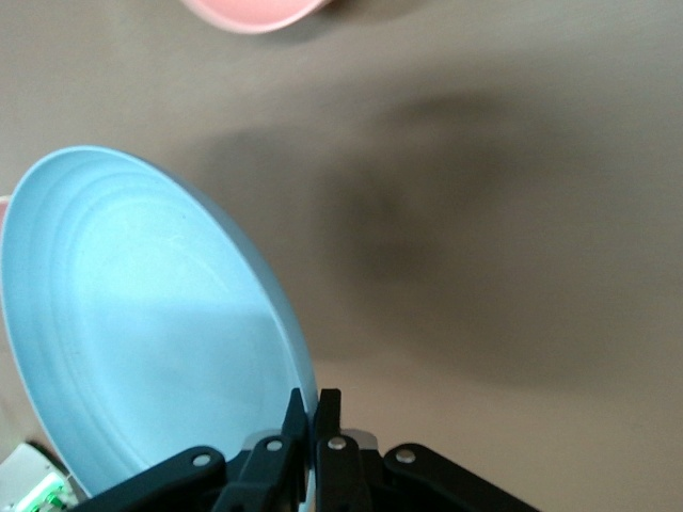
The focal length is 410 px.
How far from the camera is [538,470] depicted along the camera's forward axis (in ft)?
1.062

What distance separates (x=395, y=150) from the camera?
10.45 inches

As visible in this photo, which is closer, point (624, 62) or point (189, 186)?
point (189, 186)

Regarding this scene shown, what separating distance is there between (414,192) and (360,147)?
0.047m

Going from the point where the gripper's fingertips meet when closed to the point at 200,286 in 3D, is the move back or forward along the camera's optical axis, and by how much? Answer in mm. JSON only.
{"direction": "forward", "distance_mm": 23}

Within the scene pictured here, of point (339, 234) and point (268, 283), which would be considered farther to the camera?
point (339, 234)

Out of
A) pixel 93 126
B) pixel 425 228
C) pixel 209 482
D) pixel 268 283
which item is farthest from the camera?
pixel 93 126

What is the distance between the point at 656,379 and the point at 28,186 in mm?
360

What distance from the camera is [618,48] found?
0.196 m

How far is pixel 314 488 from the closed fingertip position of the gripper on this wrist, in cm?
3.2

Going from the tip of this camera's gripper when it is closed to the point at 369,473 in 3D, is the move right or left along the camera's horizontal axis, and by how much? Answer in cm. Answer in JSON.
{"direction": "right", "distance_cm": 1.8}

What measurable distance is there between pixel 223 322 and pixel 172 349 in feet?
0.137

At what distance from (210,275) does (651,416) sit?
29.0cm

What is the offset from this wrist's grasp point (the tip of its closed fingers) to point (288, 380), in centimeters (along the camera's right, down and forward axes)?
(-1.2, -0.9, 0.7)

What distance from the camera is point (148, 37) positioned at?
31.1 cm

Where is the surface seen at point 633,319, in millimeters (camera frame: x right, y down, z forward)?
(174, 37, 246)

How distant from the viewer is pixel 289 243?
1.099 feet

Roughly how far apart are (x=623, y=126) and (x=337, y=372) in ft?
0.915

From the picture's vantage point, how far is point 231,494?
0.089m

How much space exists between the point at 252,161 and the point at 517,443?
0.302 m

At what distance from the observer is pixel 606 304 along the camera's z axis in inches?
9.82

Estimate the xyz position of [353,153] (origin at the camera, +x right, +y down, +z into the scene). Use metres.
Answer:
(0.006, -0.071, 0.279)

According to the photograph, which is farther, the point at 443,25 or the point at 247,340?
the point at 443,25

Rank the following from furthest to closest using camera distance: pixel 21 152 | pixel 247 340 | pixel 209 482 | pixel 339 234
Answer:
pixel 21 152
pixel 339 234
pixel 247 340
pixel 209 482

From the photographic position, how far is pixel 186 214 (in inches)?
6.88

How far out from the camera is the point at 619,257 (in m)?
0.235

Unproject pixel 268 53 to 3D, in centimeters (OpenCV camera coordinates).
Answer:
(-5.1, -13.6, 27.5)
